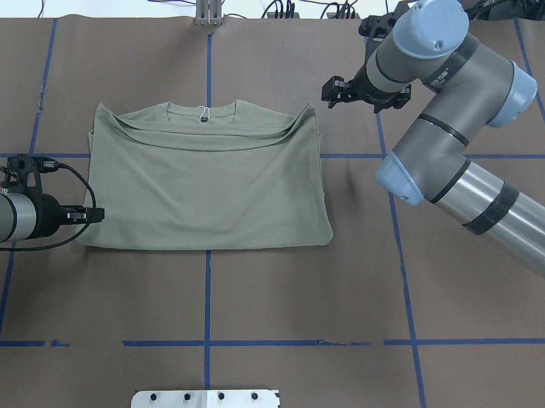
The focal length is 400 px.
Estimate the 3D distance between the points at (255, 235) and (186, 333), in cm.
23.6
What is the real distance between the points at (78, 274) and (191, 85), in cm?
51.4
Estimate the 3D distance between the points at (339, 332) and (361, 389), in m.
0.11
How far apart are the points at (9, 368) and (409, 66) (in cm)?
83.5
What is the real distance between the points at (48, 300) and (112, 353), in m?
0.17
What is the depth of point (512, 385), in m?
0.74
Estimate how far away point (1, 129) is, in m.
0.92
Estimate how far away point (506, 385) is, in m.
0.74
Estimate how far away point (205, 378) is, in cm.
73.4
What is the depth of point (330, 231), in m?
0.81
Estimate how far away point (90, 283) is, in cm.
79.4
